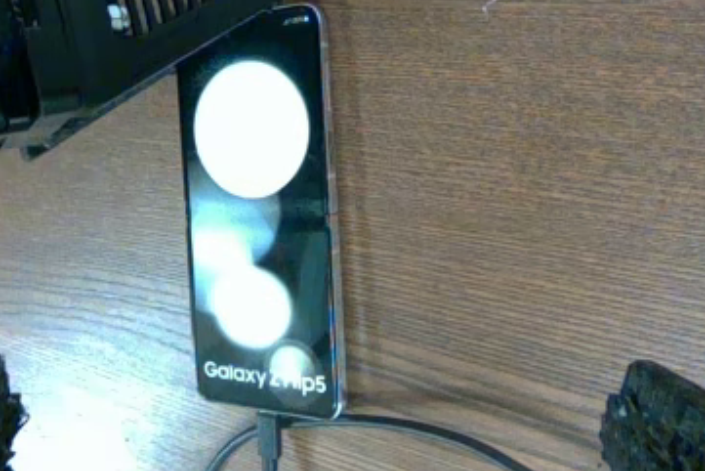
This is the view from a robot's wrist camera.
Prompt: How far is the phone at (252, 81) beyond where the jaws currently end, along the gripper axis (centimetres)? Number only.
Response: 17.6

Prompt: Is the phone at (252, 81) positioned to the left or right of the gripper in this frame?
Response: left

